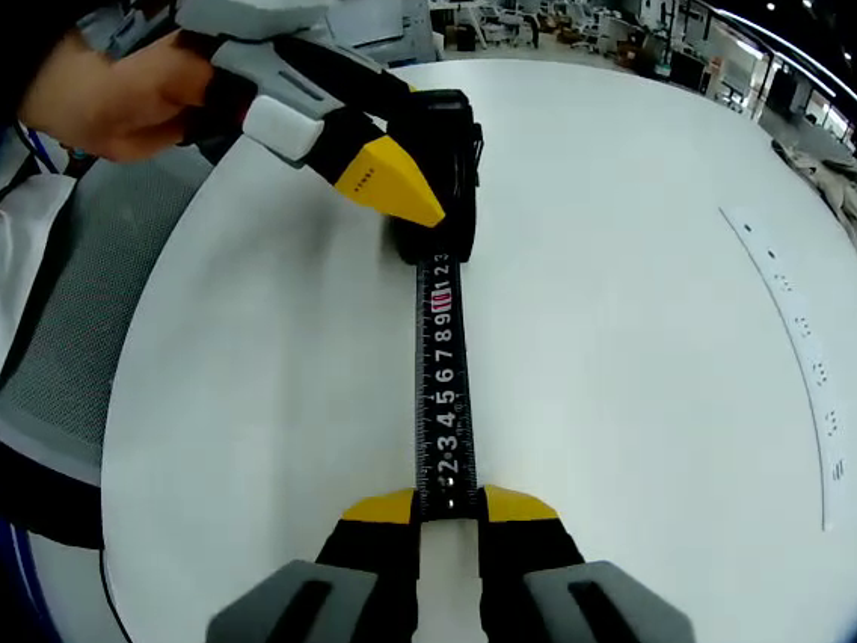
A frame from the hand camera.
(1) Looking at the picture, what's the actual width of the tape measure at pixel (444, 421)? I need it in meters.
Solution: 0.021 meters, roughly.
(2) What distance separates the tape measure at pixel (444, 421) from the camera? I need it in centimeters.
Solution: It's about 12.2 centimeters away.
